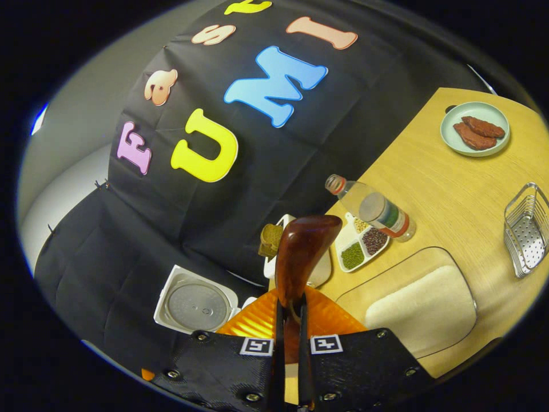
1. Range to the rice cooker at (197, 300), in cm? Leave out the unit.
44.0
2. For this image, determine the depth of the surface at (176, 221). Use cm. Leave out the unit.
96.9
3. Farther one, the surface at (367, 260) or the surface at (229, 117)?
surface at (229, 117)
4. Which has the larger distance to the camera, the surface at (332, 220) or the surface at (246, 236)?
surface at (246, 236)
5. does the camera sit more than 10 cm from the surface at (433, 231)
yes
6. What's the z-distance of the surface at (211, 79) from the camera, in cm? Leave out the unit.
57.8
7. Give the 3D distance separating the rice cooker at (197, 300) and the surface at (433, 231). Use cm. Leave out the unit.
62.5
